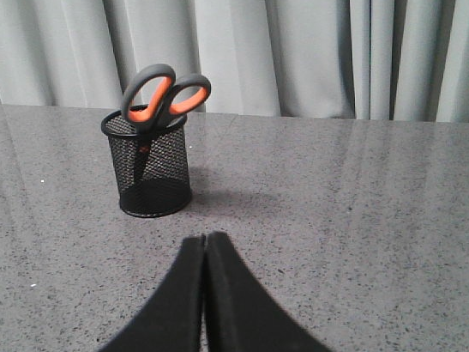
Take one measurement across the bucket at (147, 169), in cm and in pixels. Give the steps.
Physical span ≈ 7.4 cm
Edges: (114, 165), (186, 160)
Span in the image = sqrt((186 - 114)^2 + (165 - 160)^2) = 72 px
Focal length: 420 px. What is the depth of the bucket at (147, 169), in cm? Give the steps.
Distance = focal length * physical span / span in the image = 420 * 7.4 / 72 = 43.2 cm
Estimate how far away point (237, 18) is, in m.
0.64
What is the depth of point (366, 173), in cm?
49.2
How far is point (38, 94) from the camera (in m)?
0.82
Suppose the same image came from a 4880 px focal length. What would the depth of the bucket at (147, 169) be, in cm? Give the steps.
Distance = focal length * physical span / span in the image = 4880 * 7.4 / 72 = 501.6 cm
